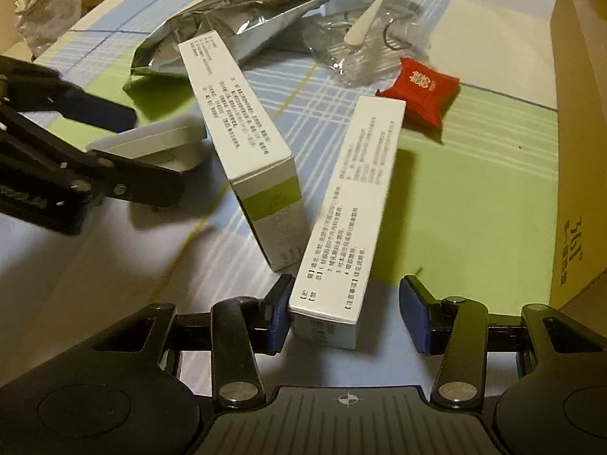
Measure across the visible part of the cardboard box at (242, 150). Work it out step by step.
Real size ≈ 2.4 cm
Edge pixels: (220, 160), (280, 134)
Size in pixels = √((280 − 220)² + (160 − 134)²) = 65 px
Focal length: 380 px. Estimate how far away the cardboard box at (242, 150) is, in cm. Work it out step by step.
Distance = focal length × real size / size in pixels = 380 × 2.4 / 65 = 14.0 cm
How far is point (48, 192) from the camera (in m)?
0.095
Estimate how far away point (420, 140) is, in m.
0.235
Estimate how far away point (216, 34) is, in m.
0.193
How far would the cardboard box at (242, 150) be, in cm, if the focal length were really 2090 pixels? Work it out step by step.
Distance = focal length × real size / size in pixels = 2090 × 2.4 / 65 = 77.2 cm
